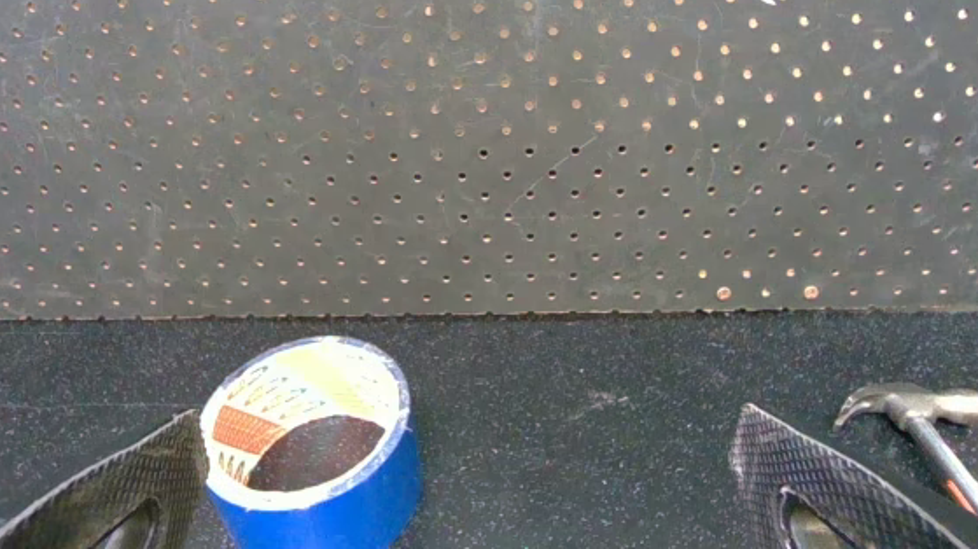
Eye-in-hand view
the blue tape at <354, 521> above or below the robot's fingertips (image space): Below
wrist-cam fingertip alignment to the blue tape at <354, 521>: Left by 45 mm; down by 123 mm
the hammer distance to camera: 264 mm
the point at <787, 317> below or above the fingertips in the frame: Above
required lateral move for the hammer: Right
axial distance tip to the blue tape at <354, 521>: 65 mm
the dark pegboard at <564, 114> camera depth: 313 mm
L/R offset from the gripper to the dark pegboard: Right by 47 mm
